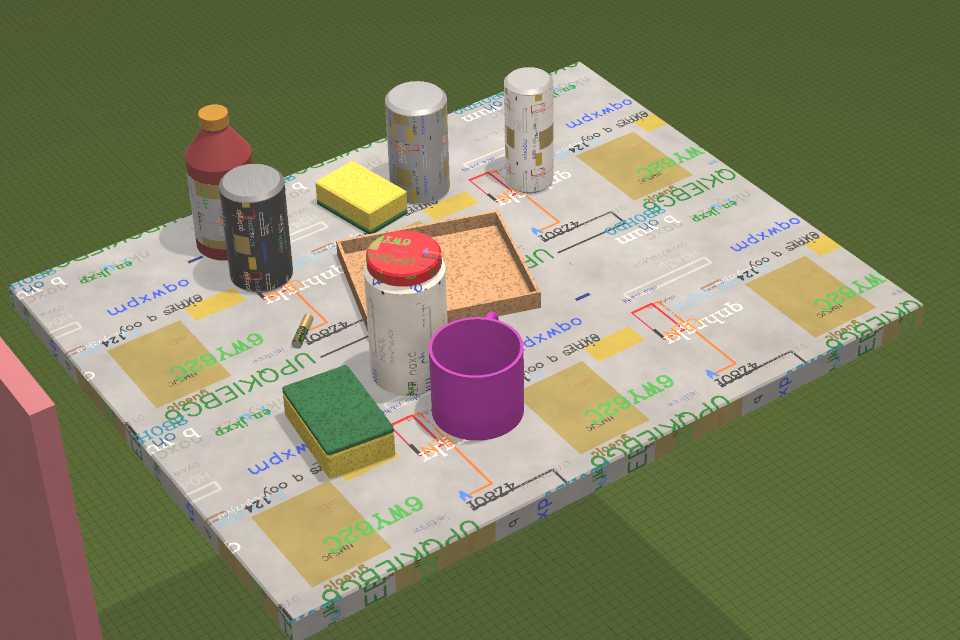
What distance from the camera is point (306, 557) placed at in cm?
179.3

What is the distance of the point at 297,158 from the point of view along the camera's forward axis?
3.662m

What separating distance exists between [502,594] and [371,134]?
1183 millimetres

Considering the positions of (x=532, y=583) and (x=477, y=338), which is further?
(x=532, y=583)

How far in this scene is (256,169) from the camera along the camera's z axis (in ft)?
6.735

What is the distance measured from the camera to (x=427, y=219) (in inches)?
86.11

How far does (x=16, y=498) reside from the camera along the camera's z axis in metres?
1.569

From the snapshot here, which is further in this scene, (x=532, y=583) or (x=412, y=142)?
(x=532, y=583)

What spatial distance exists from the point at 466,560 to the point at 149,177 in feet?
3.688

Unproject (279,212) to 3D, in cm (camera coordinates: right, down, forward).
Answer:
(-20.3, -10.9, 204.1)

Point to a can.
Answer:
(418, 141)

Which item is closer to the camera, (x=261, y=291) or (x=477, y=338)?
(x=477, y=338)

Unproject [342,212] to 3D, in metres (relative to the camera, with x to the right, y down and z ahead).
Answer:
(-0.149, -0.116, 2.183)

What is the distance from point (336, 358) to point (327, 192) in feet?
0.826

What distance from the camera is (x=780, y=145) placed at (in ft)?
12.016

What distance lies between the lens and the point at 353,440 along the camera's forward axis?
1859 mm

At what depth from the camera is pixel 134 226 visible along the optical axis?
3.508m

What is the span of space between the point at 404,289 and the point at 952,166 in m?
1.966
